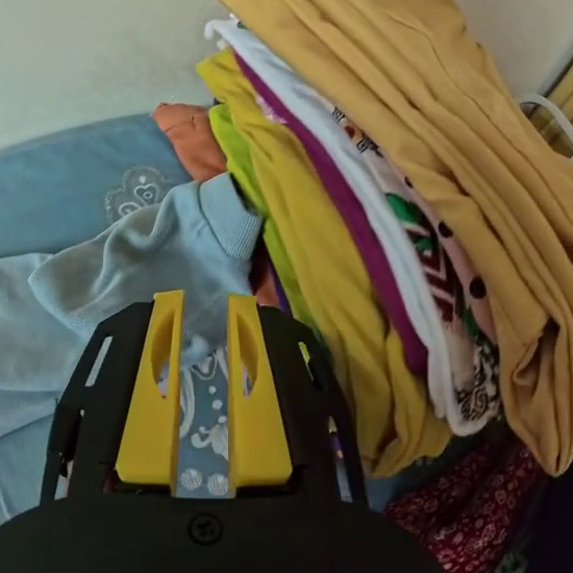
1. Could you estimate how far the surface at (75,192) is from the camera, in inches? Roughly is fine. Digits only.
14
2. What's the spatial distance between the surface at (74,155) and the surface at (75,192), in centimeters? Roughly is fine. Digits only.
8
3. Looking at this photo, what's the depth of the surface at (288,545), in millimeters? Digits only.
41
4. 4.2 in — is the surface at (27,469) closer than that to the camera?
no
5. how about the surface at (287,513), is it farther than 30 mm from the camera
yes
